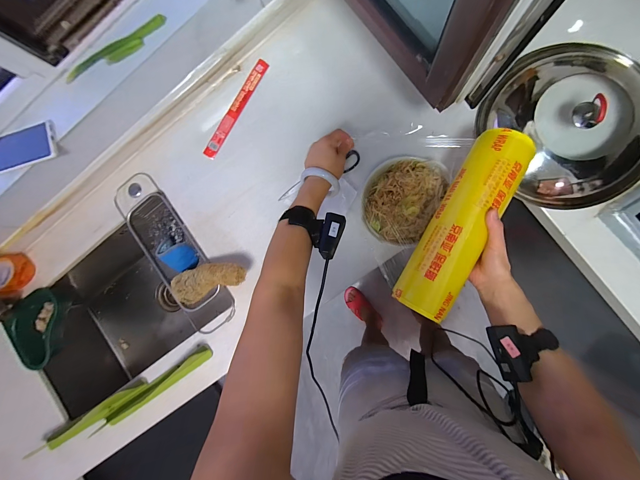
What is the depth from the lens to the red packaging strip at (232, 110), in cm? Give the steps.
Edge pixels: (264, 61), (207, 157)
Physical size across the line of sight ~ 26.6 cm
Apparent size = sqrt((264 - 207)**2 + (157 - 61)**2) = 112 px
Focal length ~ 280 px
Distance = focal length * physical size / apparent size = 280 * 26.6 / 112 = 66.5 cm
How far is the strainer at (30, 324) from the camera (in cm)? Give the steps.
Edge pixels: (16, 301), (48, 362)
Physical size across the line of sight ~ 18.7 cm
Apparent size = sqrt((48 - 16)**2 + (362 - 301)**2) = 69 px
Distance = focal length * physical size / apparent size = 280 * 18.7 / 69 = 75.9 cm
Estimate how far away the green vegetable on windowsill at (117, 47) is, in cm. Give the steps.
Edge pixels: (66, 82), (166, 20)
Physical size across the line of sight ~ 23.3 cm
Apparent size = sqrt((166 - 66)**2 + (82 - 20)**2) = 118 px
Distance = focal length * physical size / apparent size = 280 * 23.3 / 118 = 55.3 cm
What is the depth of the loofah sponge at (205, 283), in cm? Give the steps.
Edge pixels: (172, 295), (240, 265)
Physical size across the line of sight ~ 17.0 cm
Apparent size = sqrt((240 - 172)**2 + (295 - 265)**2) = 74 px
Distance = focal length * physical size / apparent size = 280 * 17.0 / 74 = 64.3 cm
